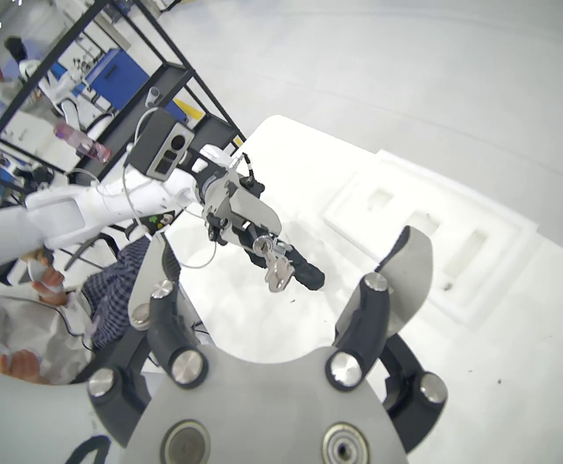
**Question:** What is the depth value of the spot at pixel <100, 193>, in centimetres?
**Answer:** 35.6 centimetres.

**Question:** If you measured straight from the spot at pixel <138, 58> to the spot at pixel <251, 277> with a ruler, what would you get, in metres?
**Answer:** 4.626 metres.

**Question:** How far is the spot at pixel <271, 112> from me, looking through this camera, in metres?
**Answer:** 1.633 metres.

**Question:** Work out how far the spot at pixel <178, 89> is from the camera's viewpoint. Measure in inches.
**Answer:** 32.7 inches.

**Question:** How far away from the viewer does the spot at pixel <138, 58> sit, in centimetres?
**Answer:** 334.5 centimetres.

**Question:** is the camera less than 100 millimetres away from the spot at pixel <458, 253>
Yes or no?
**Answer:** No.

